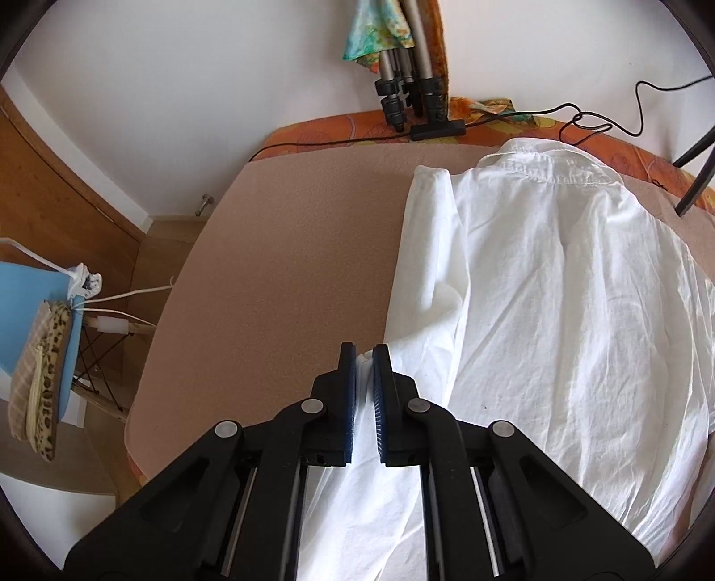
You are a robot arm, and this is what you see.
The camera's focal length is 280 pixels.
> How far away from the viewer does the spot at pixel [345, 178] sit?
Around 0.301 metres.
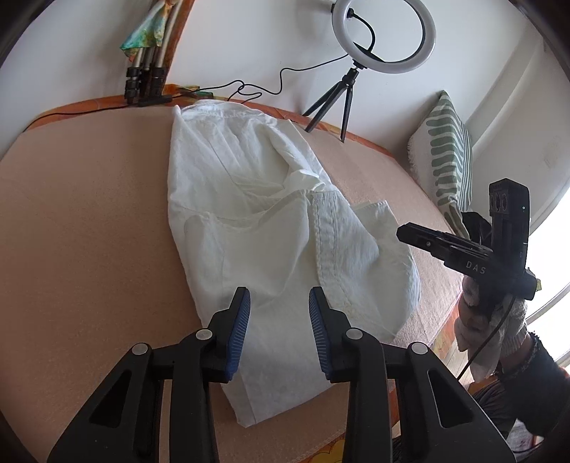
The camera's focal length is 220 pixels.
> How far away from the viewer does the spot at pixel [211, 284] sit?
Around 0.120 metres.
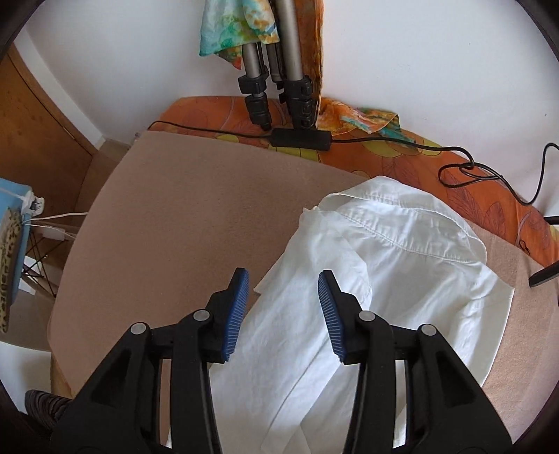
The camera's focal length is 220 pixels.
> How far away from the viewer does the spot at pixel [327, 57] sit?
Around 0.175 metres.
